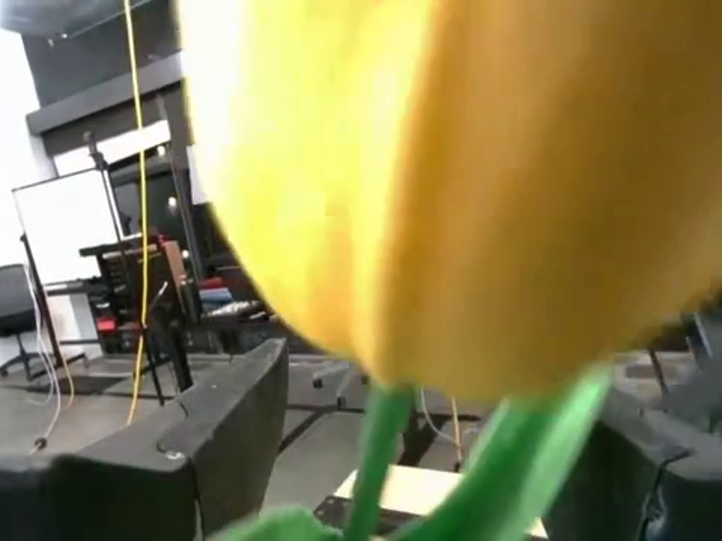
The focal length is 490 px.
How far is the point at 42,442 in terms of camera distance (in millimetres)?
2659

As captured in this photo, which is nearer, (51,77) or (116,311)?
(116,311)

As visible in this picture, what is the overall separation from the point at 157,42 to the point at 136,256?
7.033 feet

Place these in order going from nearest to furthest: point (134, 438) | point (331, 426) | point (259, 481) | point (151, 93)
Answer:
point (134, 438), point (259, 481), point (331, 426), point (151, 93)

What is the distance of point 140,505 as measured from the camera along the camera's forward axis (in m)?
0.045

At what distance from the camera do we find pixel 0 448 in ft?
8.645

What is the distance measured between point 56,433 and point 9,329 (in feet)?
4.804

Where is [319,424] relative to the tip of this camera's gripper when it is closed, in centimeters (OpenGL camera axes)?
(-23.0, -80.3, -248.0)

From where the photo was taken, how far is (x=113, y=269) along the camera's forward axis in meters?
2.084

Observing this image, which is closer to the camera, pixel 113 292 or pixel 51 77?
pixel 113 292

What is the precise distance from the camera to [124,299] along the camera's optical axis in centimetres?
207.8

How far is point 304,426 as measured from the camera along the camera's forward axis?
2604mm

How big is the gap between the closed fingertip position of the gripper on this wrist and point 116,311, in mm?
2287

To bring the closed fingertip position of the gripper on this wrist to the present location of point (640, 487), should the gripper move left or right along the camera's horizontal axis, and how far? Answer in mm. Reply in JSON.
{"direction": "right", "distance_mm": 27}

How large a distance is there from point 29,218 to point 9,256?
0.466 m

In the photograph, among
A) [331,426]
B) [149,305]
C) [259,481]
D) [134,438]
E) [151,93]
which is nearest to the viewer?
[134,438]

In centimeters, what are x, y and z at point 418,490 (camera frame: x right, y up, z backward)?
(6.5, -24.7, -54.4)

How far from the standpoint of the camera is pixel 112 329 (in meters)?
2.192

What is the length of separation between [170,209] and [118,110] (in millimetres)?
829

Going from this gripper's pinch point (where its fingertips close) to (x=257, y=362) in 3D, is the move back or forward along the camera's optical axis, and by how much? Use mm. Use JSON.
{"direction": "back", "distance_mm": 22}

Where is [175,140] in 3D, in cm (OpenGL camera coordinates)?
(-136.7, 95.7, -355.7)

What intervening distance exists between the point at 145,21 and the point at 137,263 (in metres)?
2.290

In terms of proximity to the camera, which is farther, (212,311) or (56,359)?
(56,359)

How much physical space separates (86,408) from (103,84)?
231.7 centimetres

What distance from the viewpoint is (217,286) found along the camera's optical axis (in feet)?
7.423

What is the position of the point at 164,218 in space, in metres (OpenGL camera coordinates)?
(-1.481, 0.392, -3.646)

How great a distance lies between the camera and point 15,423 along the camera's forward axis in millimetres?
2973
